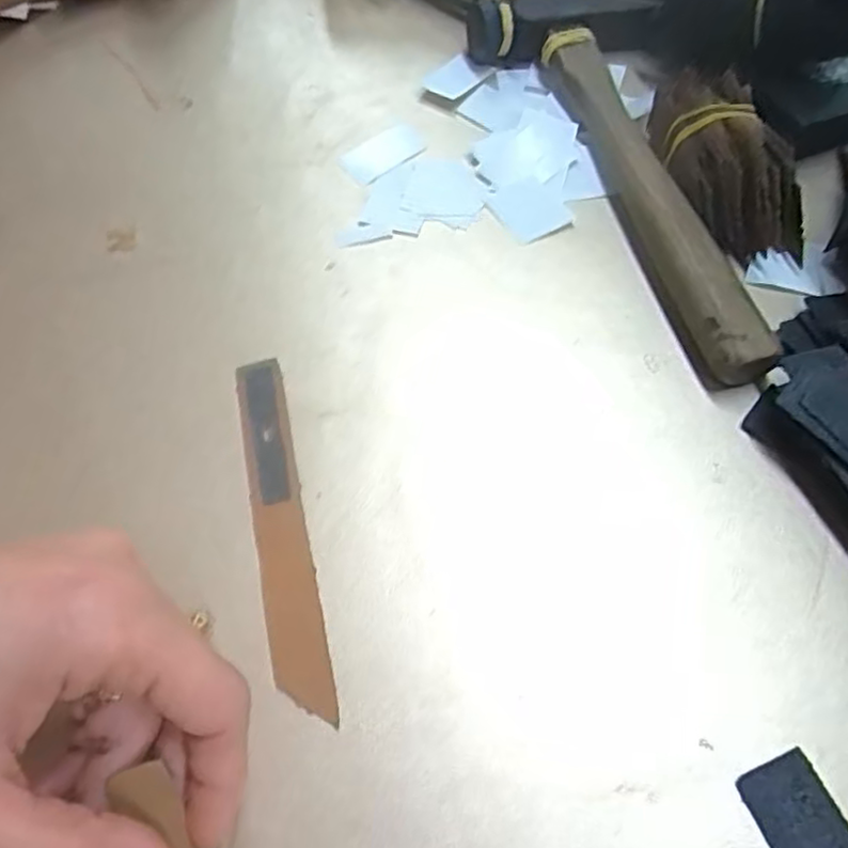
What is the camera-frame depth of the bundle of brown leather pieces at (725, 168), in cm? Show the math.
Edge pixels: (670, 76), (801, 263)
Actual size parallel to the image plane ≈ 9.0 cm
Size in pixels = sqrt((801 - 670)^2 + (263 - 76)^2) = 228 px
Focal length ≈ 720 px
Depth = focal length * actual size / size in pixels = 720 * 9.0 / 228 = 28.4 cm
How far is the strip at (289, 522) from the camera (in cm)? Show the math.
Edge pixels: (251, 363), (310, 713)
Actual size parallel to the image plane ≈ 11.8 cm
Size in pixels = sqrt((310 - 251)^2 + (713 - 363)^2) = 355 px
Depth = focal length * actual size / size in pixels = 720 * 11.8 / 355 = 23.9 cm
